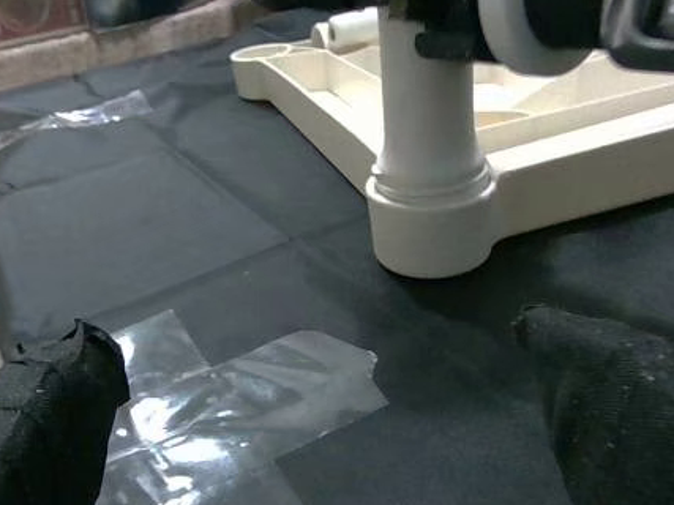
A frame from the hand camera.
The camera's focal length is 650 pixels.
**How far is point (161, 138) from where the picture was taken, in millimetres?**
Around 480 millimetres.

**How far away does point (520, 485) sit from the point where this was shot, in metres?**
Around 0.181 metres.

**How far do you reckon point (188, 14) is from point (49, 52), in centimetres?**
Around 23.9 centimetres.

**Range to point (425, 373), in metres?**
Around 0.227 metres.

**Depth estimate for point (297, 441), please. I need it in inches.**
Around 8.0 inches.

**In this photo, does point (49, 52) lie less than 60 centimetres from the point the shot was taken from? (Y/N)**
N.

